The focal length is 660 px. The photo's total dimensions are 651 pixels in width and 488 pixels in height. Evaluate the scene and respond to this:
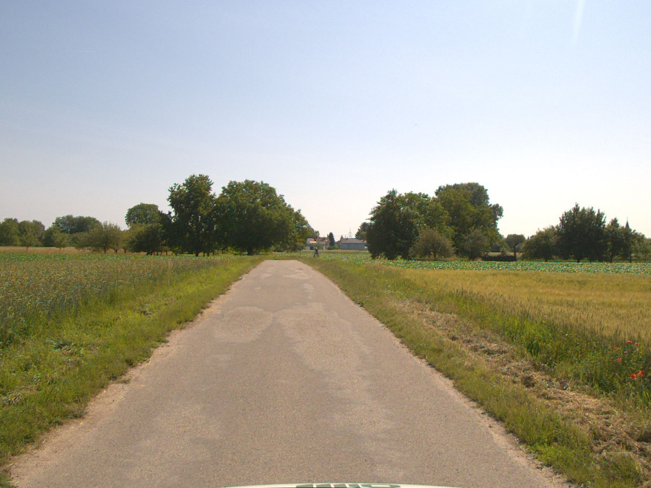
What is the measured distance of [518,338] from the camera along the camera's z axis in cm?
986

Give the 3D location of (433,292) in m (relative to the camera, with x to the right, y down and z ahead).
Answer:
(2.72, 1.16, 16.59)

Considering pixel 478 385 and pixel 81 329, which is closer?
pixel 478 385

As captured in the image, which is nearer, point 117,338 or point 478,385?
point 478,385

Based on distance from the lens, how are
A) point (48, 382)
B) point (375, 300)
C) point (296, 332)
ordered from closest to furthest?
point (48, 382)
point (296, 332)
point (375, 300)

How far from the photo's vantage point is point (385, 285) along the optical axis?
1911 centimetres

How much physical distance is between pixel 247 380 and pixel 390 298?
899 centimetres

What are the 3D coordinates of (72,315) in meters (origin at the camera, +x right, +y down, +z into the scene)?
(-4.28, 1.16, 11.02)

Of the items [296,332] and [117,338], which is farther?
[296,332]

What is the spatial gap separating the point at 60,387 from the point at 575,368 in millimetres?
5634

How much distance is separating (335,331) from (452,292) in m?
4.93

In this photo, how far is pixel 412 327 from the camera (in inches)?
433

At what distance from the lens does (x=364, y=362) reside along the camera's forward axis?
27.5ft

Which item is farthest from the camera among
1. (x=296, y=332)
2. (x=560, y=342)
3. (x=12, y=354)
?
(x=296, y=332)

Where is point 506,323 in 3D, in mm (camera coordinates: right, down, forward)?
(2892, 1206, 10541)

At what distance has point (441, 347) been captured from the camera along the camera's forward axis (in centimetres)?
905

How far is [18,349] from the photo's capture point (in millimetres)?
8300

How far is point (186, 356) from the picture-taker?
8.76 meters

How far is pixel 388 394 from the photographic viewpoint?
6717mm

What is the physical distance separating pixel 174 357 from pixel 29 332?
215 centimetres

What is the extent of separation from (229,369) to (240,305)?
25.8 feet

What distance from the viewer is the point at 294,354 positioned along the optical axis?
8.79m

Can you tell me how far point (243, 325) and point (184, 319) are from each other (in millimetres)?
1583
